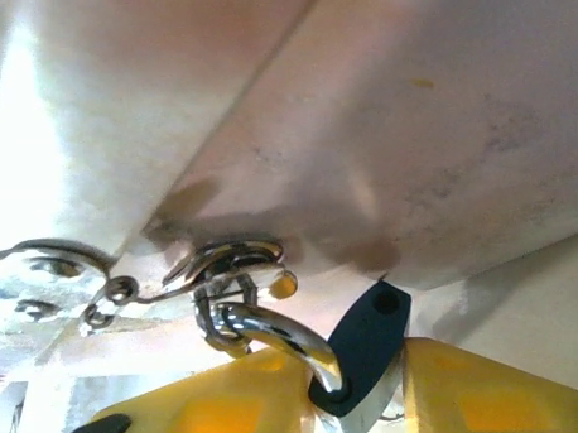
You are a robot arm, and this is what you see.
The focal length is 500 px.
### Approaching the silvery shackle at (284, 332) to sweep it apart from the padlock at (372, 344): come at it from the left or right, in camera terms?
right

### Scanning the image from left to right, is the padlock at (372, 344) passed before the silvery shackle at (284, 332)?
no

